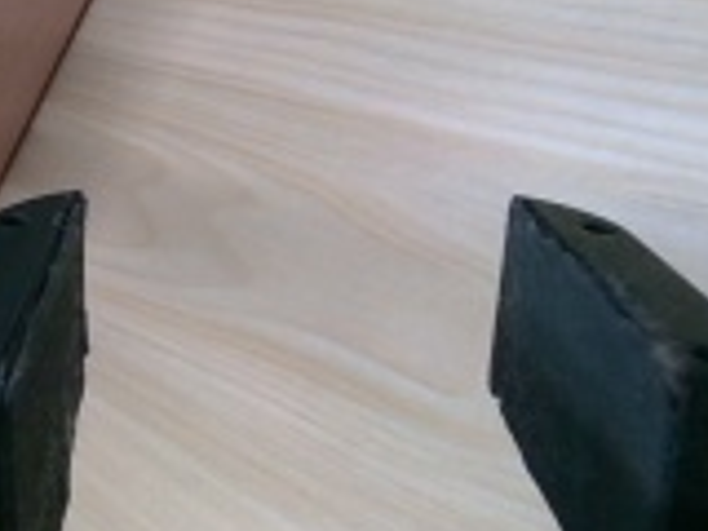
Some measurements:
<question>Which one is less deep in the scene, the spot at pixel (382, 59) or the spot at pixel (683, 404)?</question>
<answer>the spot at pixel (683, 404)</answer>
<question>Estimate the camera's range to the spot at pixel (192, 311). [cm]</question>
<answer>~27.2 cm</answer>
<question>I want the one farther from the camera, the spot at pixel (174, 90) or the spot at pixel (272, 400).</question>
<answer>the spot at pixel (174, 90)</answer>
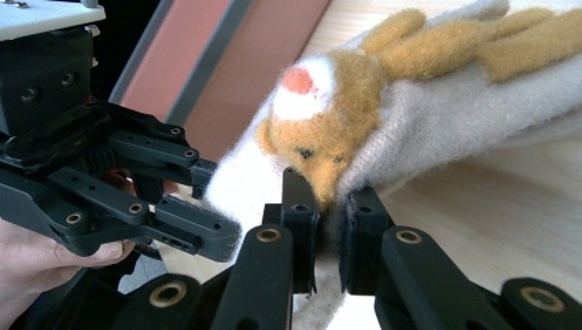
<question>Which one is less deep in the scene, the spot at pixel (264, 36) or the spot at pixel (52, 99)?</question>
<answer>the spot at pixel (52, 99)</answer>
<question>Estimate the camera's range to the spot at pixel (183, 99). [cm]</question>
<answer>~23.3 cm</answer>
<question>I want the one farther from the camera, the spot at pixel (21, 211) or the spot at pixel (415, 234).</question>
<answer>the spot at pixel (21, 211)</answer>
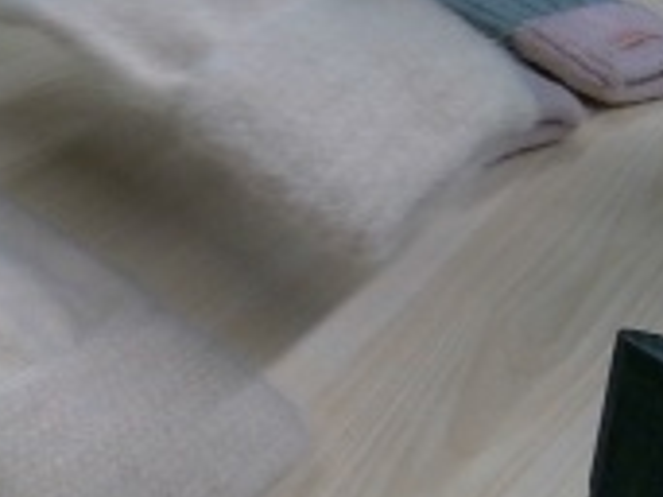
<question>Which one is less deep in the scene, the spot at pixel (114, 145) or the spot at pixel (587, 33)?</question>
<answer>the spot at pixel (114, 145)</answer>
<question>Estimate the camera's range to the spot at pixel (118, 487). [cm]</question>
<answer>~15.9 cm</answer>
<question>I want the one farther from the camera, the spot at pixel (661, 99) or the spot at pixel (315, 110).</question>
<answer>the spot at pixel (661, 99)</answer>
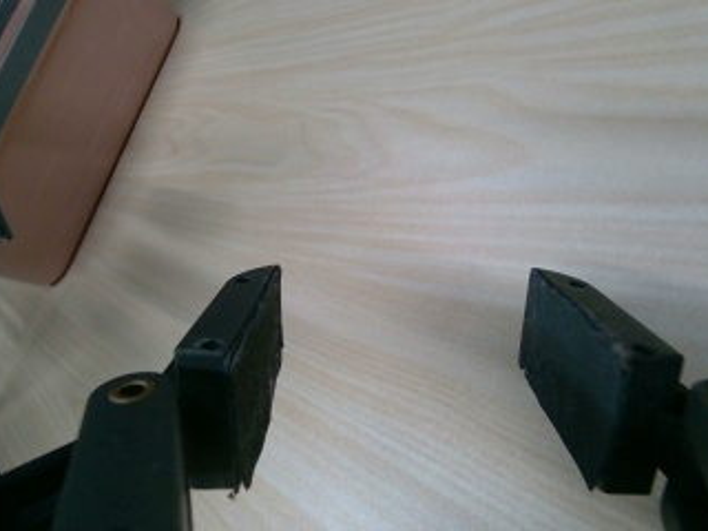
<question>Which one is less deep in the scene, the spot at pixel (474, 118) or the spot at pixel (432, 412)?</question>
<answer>the spot at pixel (432, 412)</answer>
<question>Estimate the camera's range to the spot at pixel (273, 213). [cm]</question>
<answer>~22.4 cm</answer>
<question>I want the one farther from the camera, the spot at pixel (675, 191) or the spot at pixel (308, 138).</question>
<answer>the spot at pixel (308, 138)</answer>
